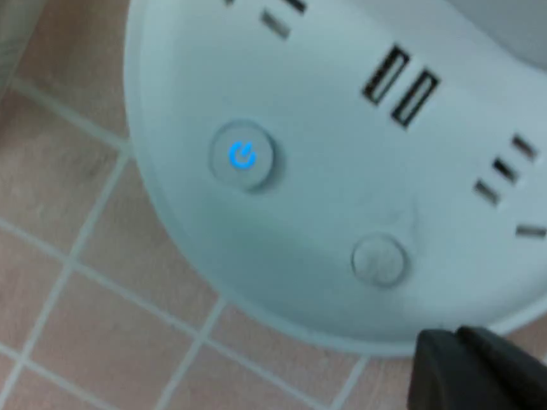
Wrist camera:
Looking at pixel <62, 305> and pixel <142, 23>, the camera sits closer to pixel <142, 23>.
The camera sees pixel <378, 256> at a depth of 14.9 centimetres.
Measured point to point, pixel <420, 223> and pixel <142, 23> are 8.6 centimetres apart.
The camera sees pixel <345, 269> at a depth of 15.1 centimetres.
